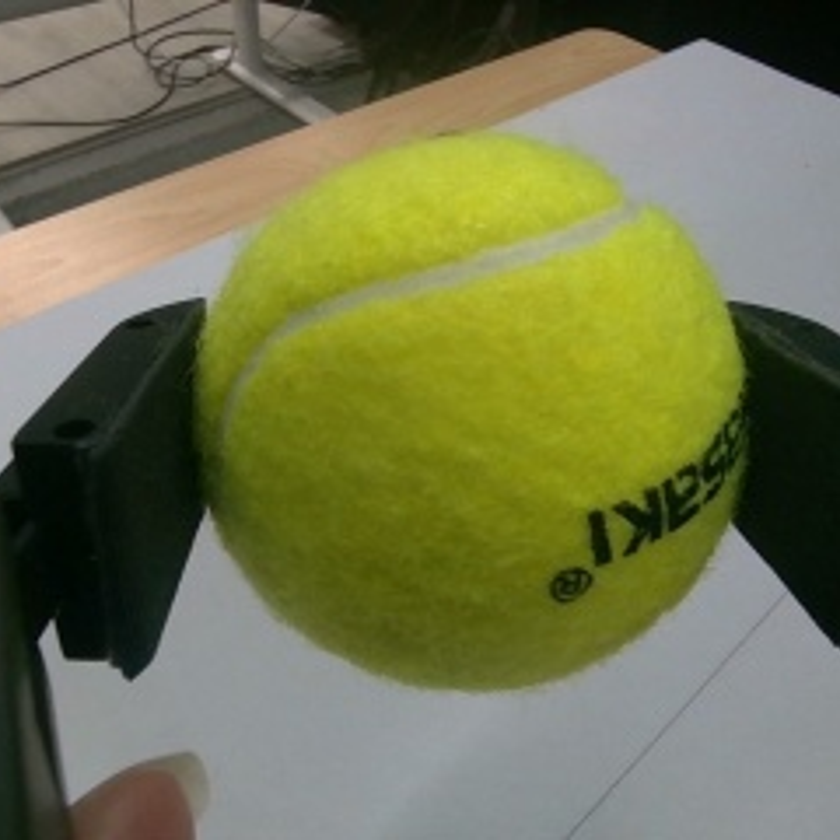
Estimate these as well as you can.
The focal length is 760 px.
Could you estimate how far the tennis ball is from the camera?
Estimated at 7.7 cm.
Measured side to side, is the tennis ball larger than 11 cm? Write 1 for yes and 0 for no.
0
